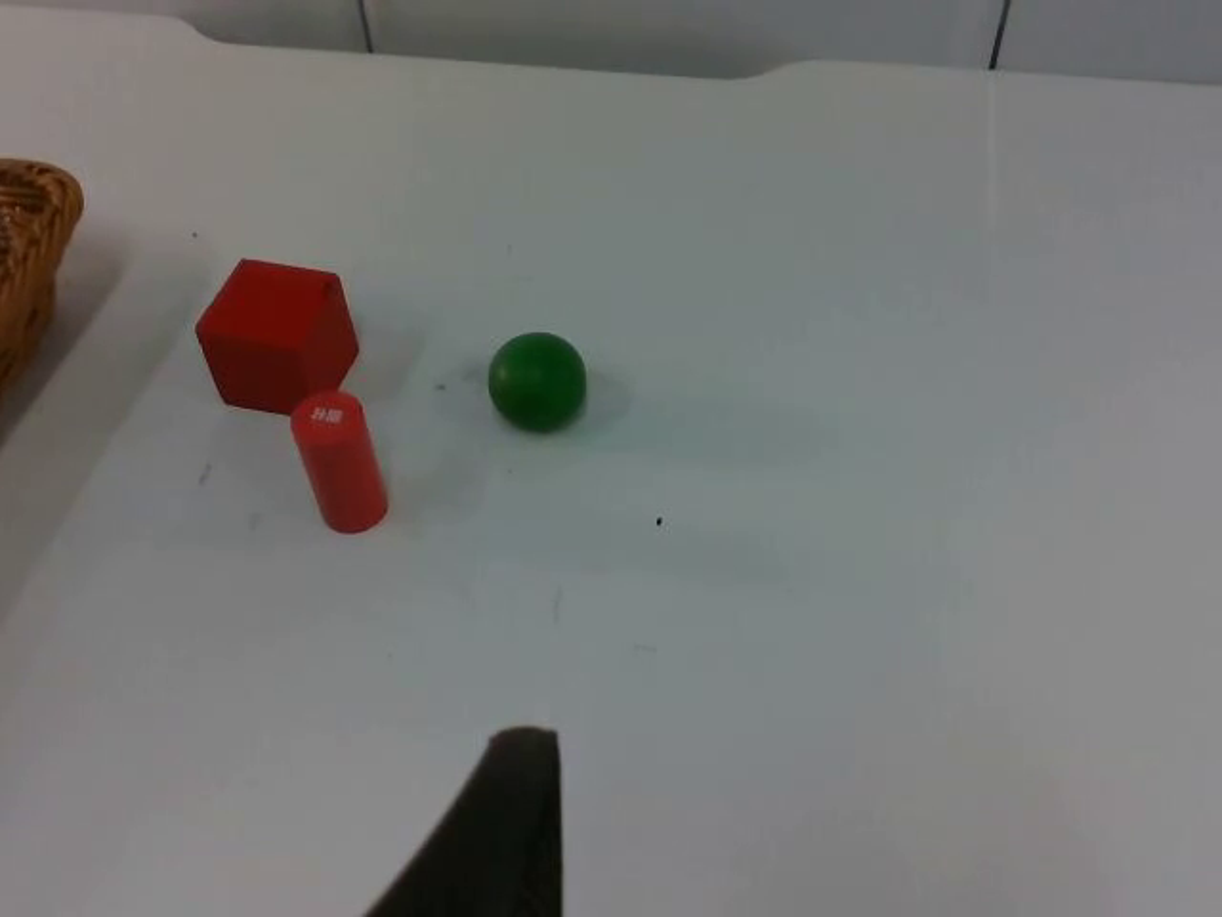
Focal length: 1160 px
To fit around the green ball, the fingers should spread 44 millimetres.
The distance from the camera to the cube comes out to 506 millimetres.
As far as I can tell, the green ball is 507 millimetres from the camera.
